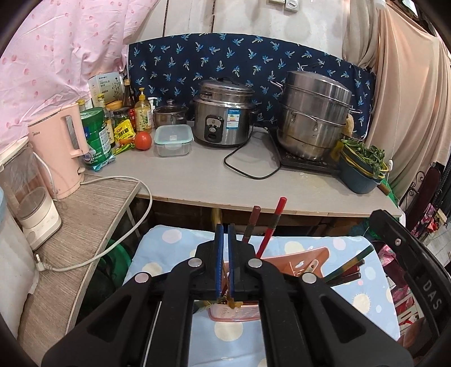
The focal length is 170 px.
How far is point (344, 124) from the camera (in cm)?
52.4
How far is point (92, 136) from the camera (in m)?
0.435
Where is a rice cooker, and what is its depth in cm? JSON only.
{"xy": [223, 116], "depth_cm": 60.9}
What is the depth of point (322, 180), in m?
0.601
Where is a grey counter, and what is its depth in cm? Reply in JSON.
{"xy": [214, 181], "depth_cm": 52.8}
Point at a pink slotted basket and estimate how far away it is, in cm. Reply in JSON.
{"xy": [306, 261], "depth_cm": 24.6}
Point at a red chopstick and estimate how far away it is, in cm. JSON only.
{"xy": [275, 223], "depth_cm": 19.6}
